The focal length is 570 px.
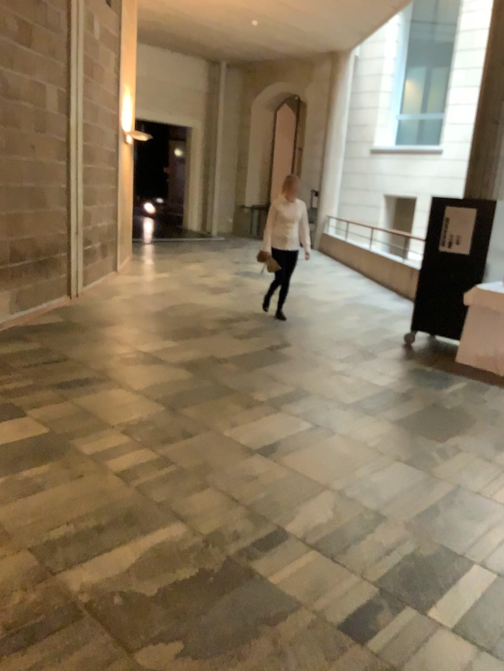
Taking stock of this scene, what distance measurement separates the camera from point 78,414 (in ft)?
11.8

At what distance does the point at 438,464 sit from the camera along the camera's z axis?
331 centimetres

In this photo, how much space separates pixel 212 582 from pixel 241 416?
164 cm

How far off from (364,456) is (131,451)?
1.35 m

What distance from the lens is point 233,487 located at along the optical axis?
2.87 m

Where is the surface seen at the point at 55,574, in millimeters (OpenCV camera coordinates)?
(-752, 916, 2148)

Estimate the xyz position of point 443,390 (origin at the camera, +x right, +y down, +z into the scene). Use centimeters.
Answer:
(154, 46, 458)

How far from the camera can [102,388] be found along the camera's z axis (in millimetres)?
4074

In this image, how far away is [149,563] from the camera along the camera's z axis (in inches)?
88.3

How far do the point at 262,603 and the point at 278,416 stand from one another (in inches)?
70.5

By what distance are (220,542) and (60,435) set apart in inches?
53.3

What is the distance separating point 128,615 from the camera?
197 centimetres

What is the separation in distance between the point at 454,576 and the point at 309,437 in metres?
1.34

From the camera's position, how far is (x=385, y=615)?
2064 mm

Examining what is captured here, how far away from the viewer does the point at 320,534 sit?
8.27ft

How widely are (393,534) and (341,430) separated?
1.15 m

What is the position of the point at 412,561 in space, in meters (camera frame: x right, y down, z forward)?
(0.67, 0.96, 2.39)

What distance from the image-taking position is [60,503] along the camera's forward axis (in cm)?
259
